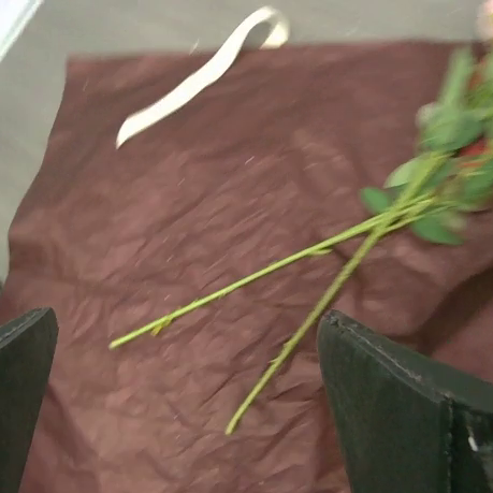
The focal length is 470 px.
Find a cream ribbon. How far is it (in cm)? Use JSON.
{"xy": [208, 74], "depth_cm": 48.1}
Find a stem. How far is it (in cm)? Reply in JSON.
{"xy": [401, 206], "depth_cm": 37.1}
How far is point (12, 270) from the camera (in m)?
0.497
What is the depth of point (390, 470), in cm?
9.6
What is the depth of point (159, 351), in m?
0.428
